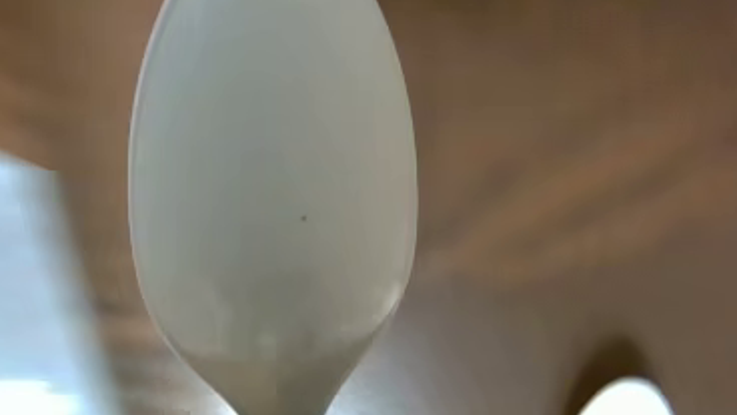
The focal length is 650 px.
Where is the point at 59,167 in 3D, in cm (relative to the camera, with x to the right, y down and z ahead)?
(-11.7, -1.6, 23.4)

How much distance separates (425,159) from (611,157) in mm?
63

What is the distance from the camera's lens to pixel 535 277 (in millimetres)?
243

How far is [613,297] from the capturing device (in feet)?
0.801

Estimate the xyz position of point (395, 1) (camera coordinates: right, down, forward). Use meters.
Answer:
(0.008, -0.072, 0.233)

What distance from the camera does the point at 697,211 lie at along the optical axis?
242 millimetres

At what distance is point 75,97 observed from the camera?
23.2 centimetres

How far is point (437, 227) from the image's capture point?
24.0 cm

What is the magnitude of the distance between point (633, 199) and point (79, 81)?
0.668 ft

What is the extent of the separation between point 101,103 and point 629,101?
0.187 metres

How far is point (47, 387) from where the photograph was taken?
0.238 metres

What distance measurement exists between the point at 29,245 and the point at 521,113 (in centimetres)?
18.8

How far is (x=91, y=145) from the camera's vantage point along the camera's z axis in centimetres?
23.4

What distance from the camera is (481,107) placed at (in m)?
0.237

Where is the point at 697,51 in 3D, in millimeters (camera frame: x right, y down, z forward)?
(109, -52, 238)

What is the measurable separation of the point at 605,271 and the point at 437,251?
5.9 cm

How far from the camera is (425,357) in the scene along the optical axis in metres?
0.244

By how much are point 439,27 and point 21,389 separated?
209 mm
